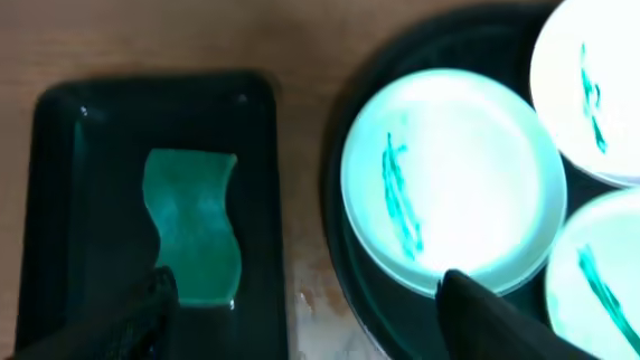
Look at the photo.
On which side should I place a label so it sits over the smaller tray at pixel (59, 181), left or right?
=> left
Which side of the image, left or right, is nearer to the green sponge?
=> left
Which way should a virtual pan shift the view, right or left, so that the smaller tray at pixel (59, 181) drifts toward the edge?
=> right
